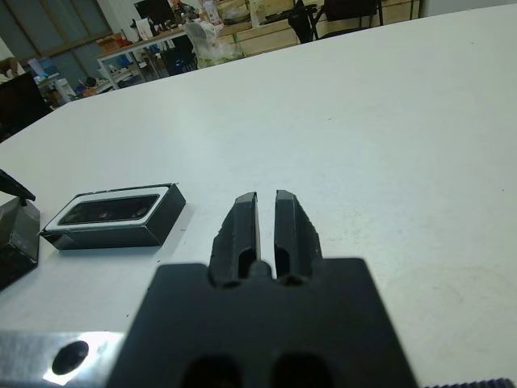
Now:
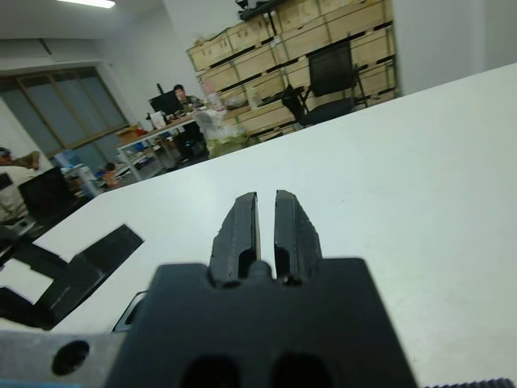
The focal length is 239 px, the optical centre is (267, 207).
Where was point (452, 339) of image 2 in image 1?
[417, 268]
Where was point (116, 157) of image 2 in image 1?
[98, 71]
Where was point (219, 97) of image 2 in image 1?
[216, 7]
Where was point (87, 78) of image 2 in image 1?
out of view
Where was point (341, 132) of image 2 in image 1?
[345, 49]
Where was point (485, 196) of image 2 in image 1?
[493, 126]
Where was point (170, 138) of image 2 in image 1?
[159, 55]
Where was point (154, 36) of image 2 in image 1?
out of view
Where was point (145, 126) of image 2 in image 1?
[129, 35]
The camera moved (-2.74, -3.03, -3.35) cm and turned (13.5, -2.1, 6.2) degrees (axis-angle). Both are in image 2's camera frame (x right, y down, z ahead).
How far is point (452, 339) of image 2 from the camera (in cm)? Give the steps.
Match in image 1: (417, 268)
Lens distortion: small
With the camera's turn undone = (417, 268) rotated by (-13.5, 2.1, -6.2) degrees = (453, 316)
Parallax in y = 316 − 339 = -23 px
Pixels from centre = 316 − 207 = 109 px
Depth = (focal length × move down − pixels from centre × move ahead) / parallax = (239 × (-3.03) − 109 × (-3.35)) / (-23) = (-724.17 − (-365.15)) / (-23) = -359.02 / (-23) = 15.6 cm
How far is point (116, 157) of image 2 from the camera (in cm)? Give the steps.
Match in image 1: (98, 71)
Lens distortion: small
With the camera's turn undone = (98, 71) rotated by (-13.5, 2.1, -6.2) degrees = (115, 156)
Parallax in x = 115 − 116 = -1 px, too small to triangulate
Depth by eye ≈ 409.9 cm
